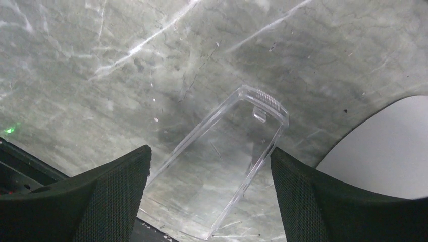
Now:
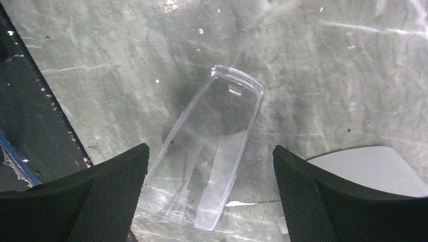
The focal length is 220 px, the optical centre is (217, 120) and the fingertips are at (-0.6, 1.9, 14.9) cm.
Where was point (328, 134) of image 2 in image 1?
[328, 126]
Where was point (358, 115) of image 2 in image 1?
[341, 93]
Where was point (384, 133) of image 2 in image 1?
[393, 89]
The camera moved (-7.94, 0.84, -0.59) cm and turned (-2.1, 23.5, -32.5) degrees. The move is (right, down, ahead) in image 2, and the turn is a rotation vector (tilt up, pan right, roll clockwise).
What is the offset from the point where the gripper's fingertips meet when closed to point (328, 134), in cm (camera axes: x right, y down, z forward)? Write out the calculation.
Same point in image 1: (328, 126)
Lens distortion: small
With the camera's turn undone = (328, 126) rotated by (2.1, -23.5, 32.5) degrees = (218, 147)
Disparity in x = 218 − 328 = -110 px
Pixels from centre = 218 − 217 = 1 px
Depth = (focal length × move right − pixels from centre × move ahead) ÷ disparity = (220 × (-7.94) − 1 × (-0.59)) ÷ (-110) = (-1746.8 − (-0.59)) ÷ (-110) = -1746.21 ÷ (-110) = 15.9 cm
Right of the camera = (x − centre x) × depth ÷ focal length = (328 − 217) × 15.9 ÷ 220 = 8.0 cm
Down from the camera = (y − centre y) × depth ÷ focal length = (134 − 120) × 15.9 ÷ 220 = 1.0 cm
From the fingertips = (right, down, depth) − fingertips = (8.0, 1.0, 15.9) − (-0.6, 1.9, 14.9) = (8.6, -0.9, 1.0) cm
Is that point where the fingertips would close? no
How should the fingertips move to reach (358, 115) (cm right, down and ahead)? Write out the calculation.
Same point in image 1: (341, 93)
Lens distortion: small
With the camera's turn undone = (341, 93) rotated by (2.1, -23.5, 32.5) degrees = (242, 128)
Disparity in x = 242 − 358 = -116 px
Pixels from centre = 242 − 217 = 25 px
Depth = (focal length × move right − pixels from centre × move ahead) ÷ disparity = (220 × (-7.94) − 25 × (-0.59)) ÷ (-116) = (-1746.8 − (-14.75)) ÷ (-116) = -1732.05 ÷ (-116) = 14.9 cm
Right of the camera = (x − centre x) × depth ÷ focal length = (358 − 217) × 14.9 ÷ 220 = 9.5 cm
Down from the camera = (y − centre y) × depth ÷ focal length = (115 − 120) × 14.9 ÷ 220 = -0.3 cm
From the fingertips = (right, down, depth) − fingertips = (9.5, -0.3, 14.9) − (-0.6, 1.9, 14.9) = (10.1, -2.2, 0.0) cm
Is that point where the fingertips would close? no
